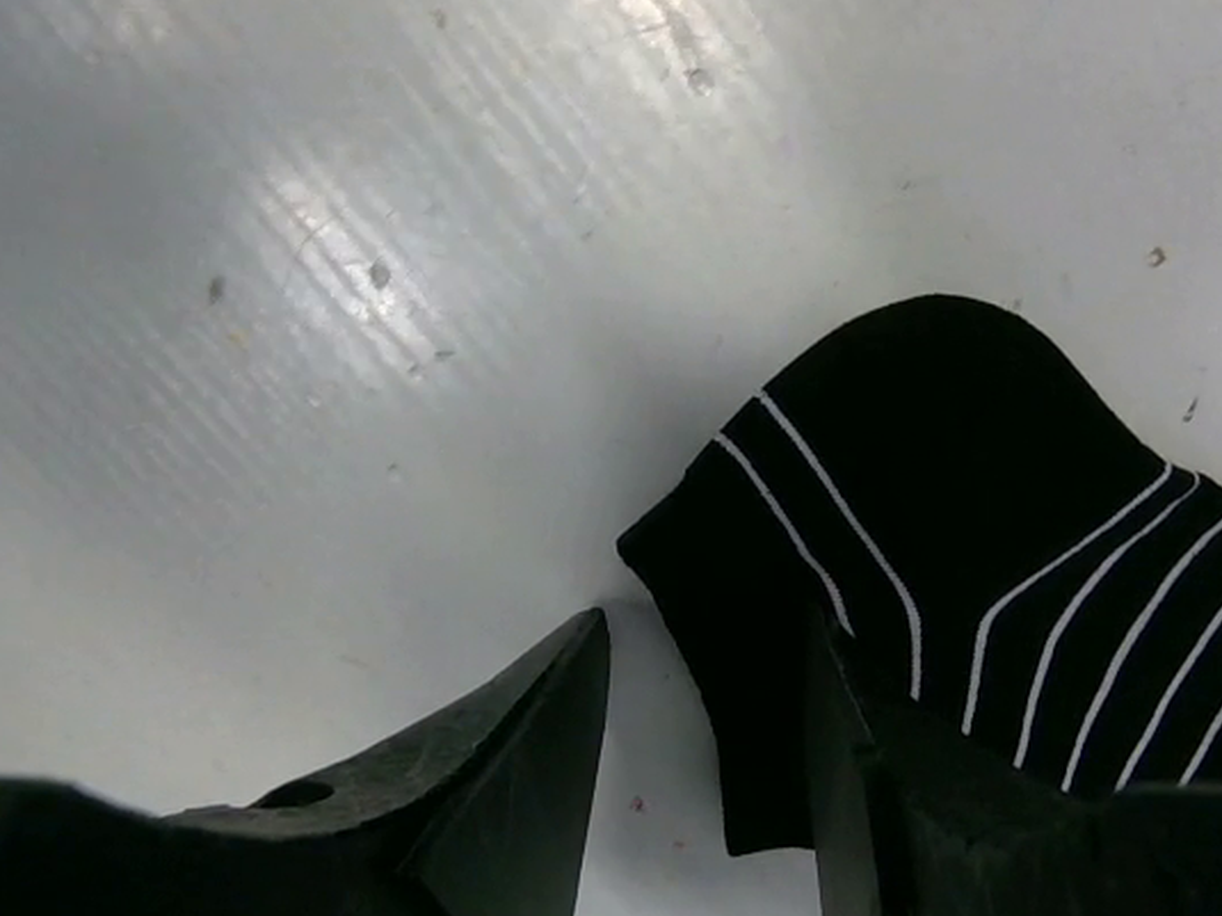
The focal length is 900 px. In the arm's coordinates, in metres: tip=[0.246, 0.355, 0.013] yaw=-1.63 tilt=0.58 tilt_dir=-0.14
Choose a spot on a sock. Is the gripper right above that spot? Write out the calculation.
Sock: pixel (1118, 622)
Spot straight below the gripper: (701, 628)
Offset right in the image: about 0.069 m
Offset up in the image: about 0.001 m
Image right, in the arm's axes = (cos(yaw), sin(yaw)) = (cos(-1.63), sin(-1.63)) = (-0.059, -0.998)
Image up, in the arm's axes = (-sin(yaw), cos(yaw)) = (0.998, -0.059)
Move = offset right * image right + offset up * image up = 0.069 * (-0.059, -0.998) + 0.001 * (0.998, -0.059) = (-0.003, -0.069) m
Target = tip + move = (0.246, 0.355) + (-0.003, -0.069) = (0.243, 0.286) m
Distance to move = sqrt((-0.003)^2 + (-0.069)^2) = 0.069 m
Lined up (within 0.02 m)? 0.069 >= 0.02, so no
